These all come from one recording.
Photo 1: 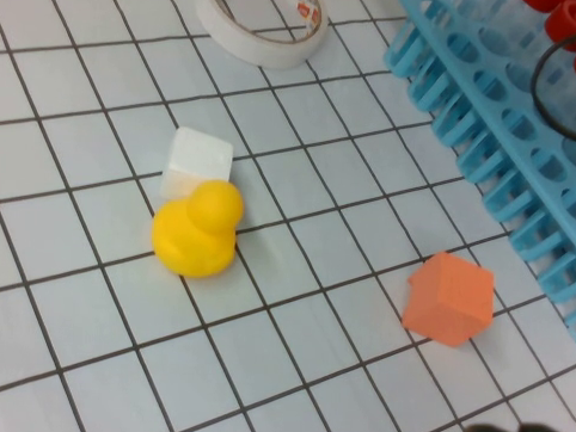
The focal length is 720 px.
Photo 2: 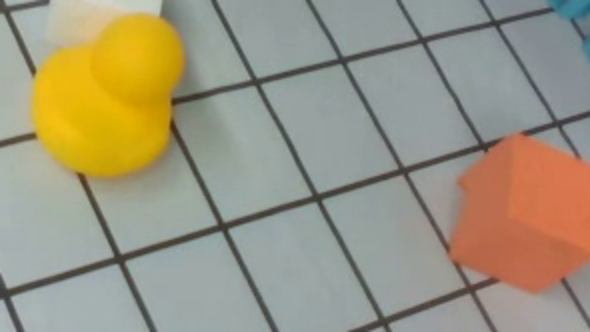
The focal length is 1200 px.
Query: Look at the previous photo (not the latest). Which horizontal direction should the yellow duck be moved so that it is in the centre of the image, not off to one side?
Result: right
